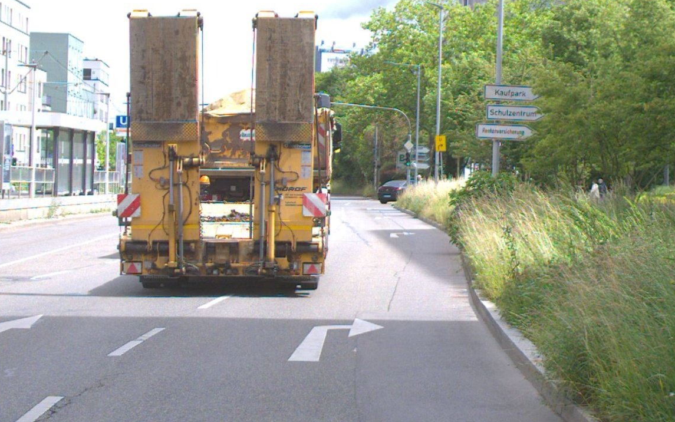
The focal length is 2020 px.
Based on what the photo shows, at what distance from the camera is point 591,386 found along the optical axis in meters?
12.2

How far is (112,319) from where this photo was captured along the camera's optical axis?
2085 centimetres

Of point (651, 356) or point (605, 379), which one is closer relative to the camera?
point (651, 356)

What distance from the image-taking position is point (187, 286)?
2623 centimetres

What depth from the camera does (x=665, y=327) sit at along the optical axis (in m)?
10.6

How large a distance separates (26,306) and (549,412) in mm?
10760

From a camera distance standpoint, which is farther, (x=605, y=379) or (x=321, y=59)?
(x=321, y=59)

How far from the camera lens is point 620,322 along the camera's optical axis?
1236 cm

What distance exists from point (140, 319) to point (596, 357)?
9.54 meters

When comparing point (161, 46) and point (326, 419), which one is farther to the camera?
point (161, 46)

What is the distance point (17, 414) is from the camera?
41.5ft

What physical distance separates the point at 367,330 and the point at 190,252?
4977 millimetres

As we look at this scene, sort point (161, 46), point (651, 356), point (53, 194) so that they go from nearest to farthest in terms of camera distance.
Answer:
point (651, 356)
point (161, 46)
point (53, 194)

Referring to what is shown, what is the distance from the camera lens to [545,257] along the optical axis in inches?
848

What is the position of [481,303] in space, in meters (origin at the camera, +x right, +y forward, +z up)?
(1.73, 24.34, -1.11)

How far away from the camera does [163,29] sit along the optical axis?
24095 mm

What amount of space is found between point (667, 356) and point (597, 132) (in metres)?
31.1

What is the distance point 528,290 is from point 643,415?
27.9 ft

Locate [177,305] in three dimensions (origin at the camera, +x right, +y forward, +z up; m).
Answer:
(-1.84, 23.18, -1.08)

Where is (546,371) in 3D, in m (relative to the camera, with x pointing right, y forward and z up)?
(1.52, 14.73, -1.15)

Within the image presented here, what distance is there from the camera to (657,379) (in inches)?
413

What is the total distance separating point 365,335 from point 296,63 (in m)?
5.67

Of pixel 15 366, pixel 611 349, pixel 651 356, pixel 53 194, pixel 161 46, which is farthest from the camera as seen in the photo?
pixel 53 194
